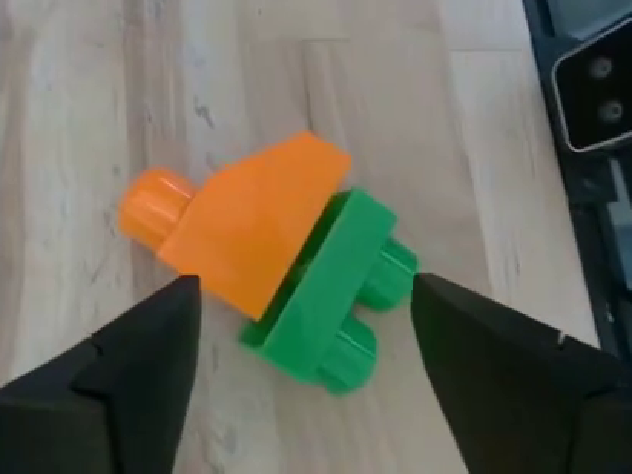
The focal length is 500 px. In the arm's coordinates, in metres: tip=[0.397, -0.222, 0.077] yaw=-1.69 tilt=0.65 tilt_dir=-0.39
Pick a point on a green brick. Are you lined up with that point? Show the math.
Green brick: pixel (333, 290)
Where the gripper would land if it went straight down: (262, 304)
Gap right in the image ≈ 0.023 m
Gap up in the image ≈ 0.005 m
Image right, in the arm's axes = (cos(yaw), sin(yaw)) = (cos(-1.69), sin(-1.69)) = (-0.119, -0.993)
Image up, in the arm's axes = (-sin(yaw), cos(yaw)) = (0.993, -0.119)
Move = gap right · image right + gap up · image up = 0.023 · (-0.119, -0.993) + 0.005 · (0.993, -0.119) = (0.002, -0.023) m
New position = tip + move = (0.397, -0.222) + (0.002, -0.023) = (0.399, -0.245) m
Length of the move = √(0.002² + (-0.023)²) = 0.023 m
Lined up (within 0.02 m)? 0.023 ≥ 0.02, so no
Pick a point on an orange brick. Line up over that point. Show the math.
Orange brick: pixel (241, 223)
Where the gripper would land if it went straight down: (262, 304)
Gap right in the image ≈ -0.007 m
Gap up in the image ≈ 0.025 m
Image right, in the arm's axes = (cos(yaw), sin(yaw)) = (cos(-1.69), sin(-1.69)) = (-0.119, -0.993)
Image up, in the arm's axes = (-sin(yaw), cos(yaw)) = (0.993, -0.119)
Move = gap right · image right + gap up · image up = -0.007 · (-0.119, -0.993) + 0.025 · (0.993, -0.119) = (0.026, 0.004) m
New position = tip + move = (0.397, -0.222) + (0.026, 0.004) = (0.423, -0.218) m
Length of the move = √(0.026² + 0.004²) = 0.026 m
Already lined up (within 0.02 m)? 0.026 ≥ 0.02, so no
